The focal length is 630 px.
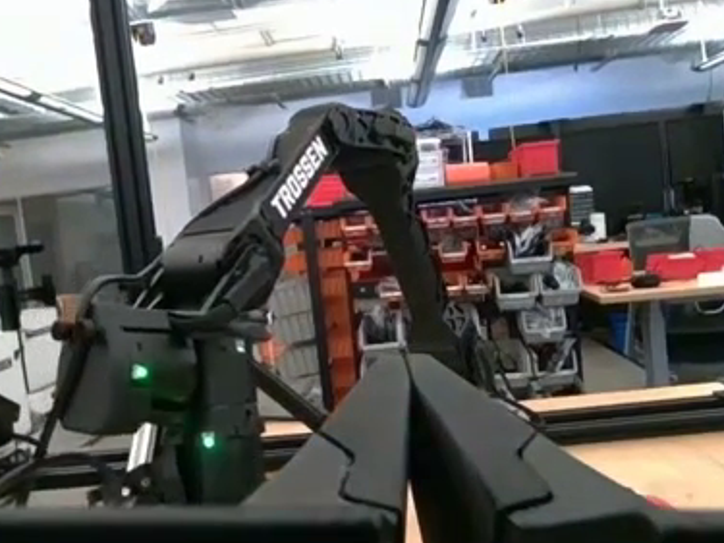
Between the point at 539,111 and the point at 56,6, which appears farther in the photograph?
the point at 539,111

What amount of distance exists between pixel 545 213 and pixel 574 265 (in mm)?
222

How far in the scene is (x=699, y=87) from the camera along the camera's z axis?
468.8 cm

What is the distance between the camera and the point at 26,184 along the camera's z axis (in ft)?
14.960

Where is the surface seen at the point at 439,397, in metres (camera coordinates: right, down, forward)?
(0.010, 0.017, 0.084)

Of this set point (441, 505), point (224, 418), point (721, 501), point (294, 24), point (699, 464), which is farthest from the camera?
point (294, 24)

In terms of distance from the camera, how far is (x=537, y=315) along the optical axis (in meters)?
2.285

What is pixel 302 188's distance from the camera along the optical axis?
0.500 m

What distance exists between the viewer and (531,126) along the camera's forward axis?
4.612 metres

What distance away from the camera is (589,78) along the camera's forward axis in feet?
15.554

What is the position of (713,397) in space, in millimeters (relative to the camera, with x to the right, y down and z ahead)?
(434, 155, 780)

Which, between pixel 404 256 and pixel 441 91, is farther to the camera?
pixel 441 91

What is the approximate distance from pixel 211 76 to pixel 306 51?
731 mm

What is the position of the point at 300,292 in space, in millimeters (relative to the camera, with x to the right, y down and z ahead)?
(-270, 92, 2700)

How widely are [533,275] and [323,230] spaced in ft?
2.838

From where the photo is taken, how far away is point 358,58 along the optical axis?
470.6 cm

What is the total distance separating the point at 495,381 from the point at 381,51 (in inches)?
171.18

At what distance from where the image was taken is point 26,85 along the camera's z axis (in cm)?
447.7

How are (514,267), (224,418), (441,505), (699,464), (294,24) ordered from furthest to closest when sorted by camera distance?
(294,24), (514,267), (699,464), (224,418), (441,505)

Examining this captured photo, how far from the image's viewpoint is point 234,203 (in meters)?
0.463

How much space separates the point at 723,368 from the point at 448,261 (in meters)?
1.477

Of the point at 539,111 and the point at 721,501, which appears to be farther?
the point at 539,111

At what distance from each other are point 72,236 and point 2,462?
13.764 ft
